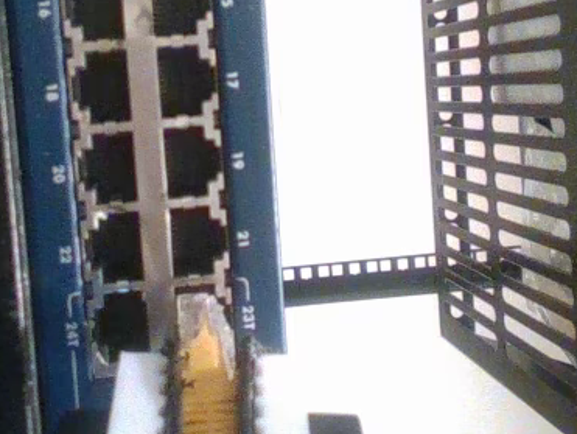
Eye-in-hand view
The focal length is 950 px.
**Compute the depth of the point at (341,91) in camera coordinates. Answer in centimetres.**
106.2

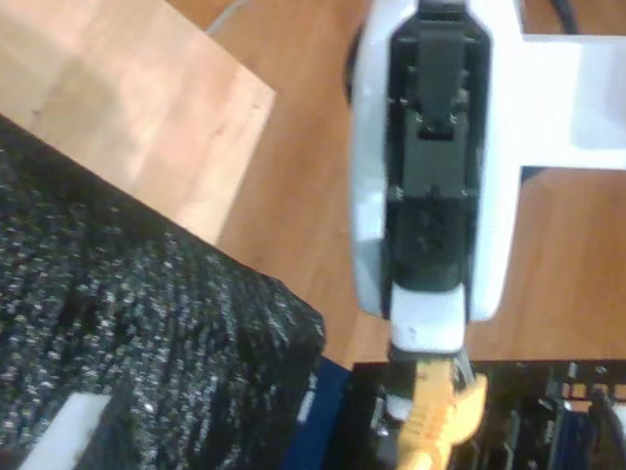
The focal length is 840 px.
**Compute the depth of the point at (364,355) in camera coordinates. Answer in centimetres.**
188.6

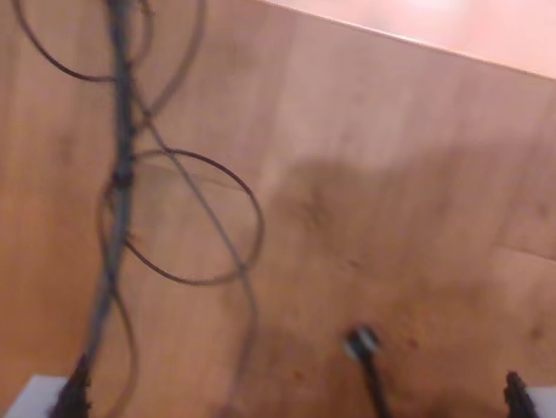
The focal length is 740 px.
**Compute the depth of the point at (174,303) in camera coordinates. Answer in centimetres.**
122.1

